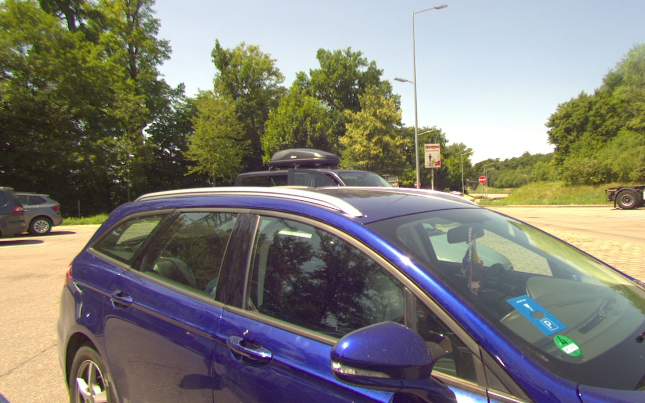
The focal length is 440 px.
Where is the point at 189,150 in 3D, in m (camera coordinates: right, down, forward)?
(-9.64, -3.69, 32.97)

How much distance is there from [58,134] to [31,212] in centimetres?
1372

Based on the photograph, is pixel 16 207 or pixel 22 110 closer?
pixel 16 207

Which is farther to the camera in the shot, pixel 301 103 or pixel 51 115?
pixel 301 103

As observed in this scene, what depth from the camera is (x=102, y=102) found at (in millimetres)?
28020

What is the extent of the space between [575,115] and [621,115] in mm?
5348

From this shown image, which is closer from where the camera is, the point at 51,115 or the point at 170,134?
the point at 51,115

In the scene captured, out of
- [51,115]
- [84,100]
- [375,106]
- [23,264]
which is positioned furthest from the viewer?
[51,115]

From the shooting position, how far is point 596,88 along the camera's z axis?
47.4m

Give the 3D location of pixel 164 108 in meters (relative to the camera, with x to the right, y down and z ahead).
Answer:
(-14.39, -8.29, 41.26)

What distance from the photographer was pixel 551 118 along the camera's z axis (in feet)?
157

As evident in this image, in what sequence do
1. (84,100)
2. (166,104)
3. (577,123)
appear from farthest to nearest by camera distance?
(577,123) → (166,104) → (84,100)

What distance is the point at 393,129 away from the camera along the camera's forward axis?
24.0 metres

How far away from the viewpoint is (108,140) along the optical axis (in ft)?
86.2

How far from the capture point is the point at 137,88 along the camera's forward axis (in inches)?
1396

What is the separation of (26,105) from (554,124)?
156 ft

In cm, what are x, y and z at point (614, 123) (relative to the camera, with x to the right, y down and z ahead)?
(3066, -794, 4437)

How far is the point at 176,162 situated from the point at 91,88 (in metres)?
12.3

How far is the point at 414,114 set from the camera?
26.8 m

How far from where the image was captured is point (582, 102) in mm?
45669

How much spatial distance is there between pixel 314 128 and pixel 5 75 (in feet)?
65.1

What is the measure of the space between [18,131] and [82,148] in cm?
396

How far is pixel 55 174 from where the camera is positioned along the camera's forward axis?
29.0 m
